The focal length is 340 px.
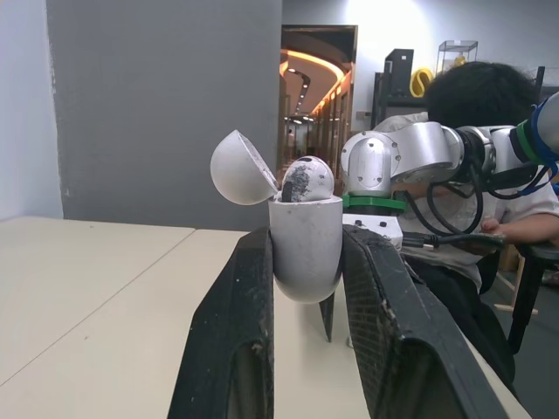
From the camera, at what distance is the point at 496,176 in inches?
14.49

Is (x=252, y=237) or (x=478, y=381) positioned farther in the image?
(x=252, y=237)

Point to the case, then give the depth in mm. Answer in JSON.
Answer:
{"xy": [306, 246], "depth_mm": 87}

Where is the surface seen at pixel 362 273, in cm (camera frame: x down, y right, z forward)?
(1.3, 1.7, 7.3)

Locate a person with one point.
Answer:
(479, 94)

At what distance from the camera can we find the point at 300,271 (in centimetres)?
8.9

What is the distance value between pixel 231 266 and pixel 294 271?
0.020 meters

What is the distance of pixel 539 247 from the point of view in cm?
92.1

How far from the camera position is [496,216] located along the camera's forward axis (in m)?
0.977

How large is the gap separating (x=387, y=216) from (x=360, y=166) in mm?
55

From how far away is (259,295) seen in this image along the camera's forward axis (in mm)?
65

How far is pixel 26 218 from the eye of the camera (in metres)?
0.791

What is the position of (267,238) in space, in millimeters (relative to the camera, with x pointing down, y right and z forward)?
(7, -3, 88)

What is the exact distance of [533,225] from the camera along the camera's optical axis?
939 mm

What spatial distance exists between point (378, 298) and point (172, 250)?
0.601m

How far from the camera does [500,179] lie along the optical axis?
36.9 cm

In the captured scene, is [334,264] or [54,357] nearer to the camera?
[334,264]

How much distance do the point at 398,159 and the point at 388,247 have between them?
28.5 centimetres

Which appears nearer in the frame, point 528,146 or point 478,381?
point 478,381
